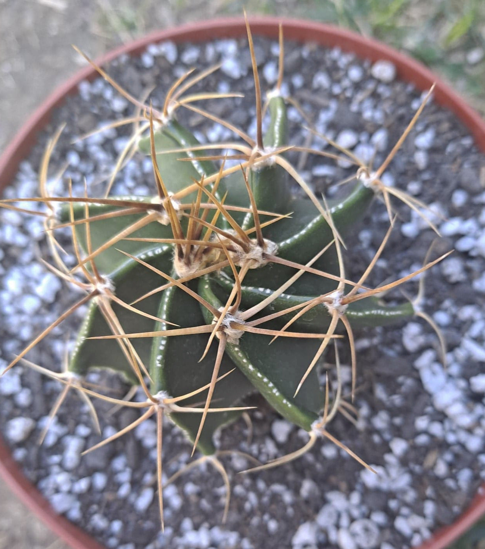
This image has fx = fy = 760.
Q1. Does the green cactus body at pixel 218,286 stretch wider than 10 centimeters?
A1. no

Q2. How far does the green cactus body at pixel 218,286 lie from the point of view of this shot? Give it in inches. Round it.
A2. 6 inches

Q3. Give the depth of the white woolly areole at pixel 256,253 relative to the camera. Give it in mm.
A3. 150 millimeters

